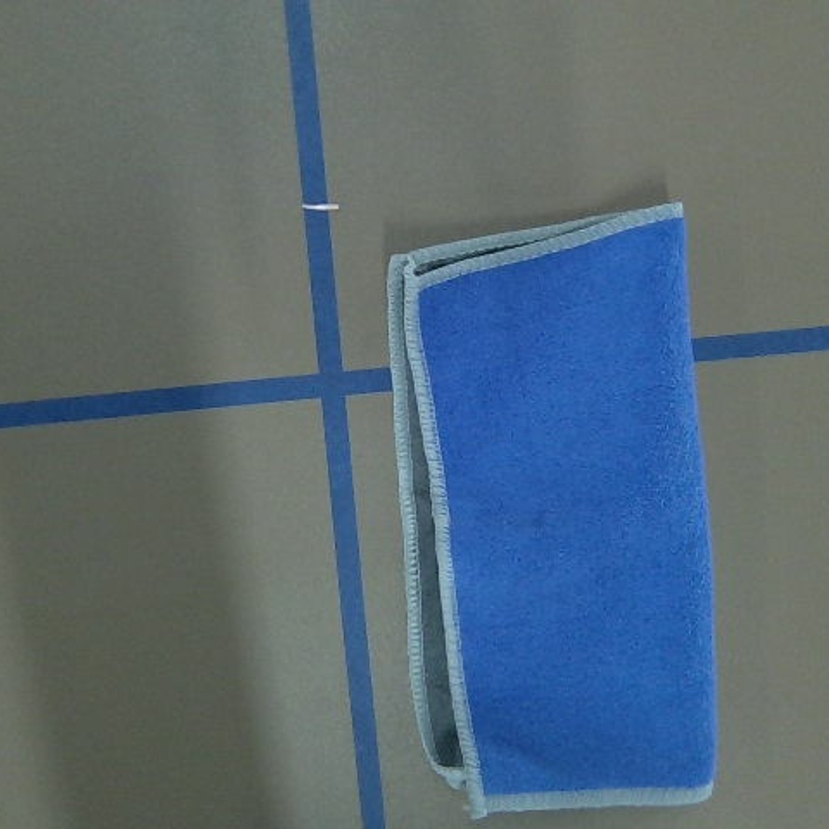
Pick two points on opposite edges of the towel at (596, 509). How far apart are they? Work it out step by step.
Physical size ≈ 12.5 cm
Endpoints: (402, 522), (705, 502)
Apparent size = √((705 − 402)² + (522 − 502)²) = 304 px
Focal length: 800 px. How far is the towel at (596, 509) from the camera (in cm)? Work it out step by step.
Depth = focal length × physical size / apparent size = 800 × 12.5 / 304 = 32.9 cm
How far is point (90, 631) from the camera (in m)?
0.339
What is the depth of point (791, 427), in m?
0.338
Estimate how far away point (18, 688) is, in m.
0.340
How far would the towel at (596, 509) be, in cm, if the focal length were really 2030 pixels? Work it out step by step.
Depth = focal length × physical size / apparent size = 2030 × 12.5 / 304 = 83.5 cm
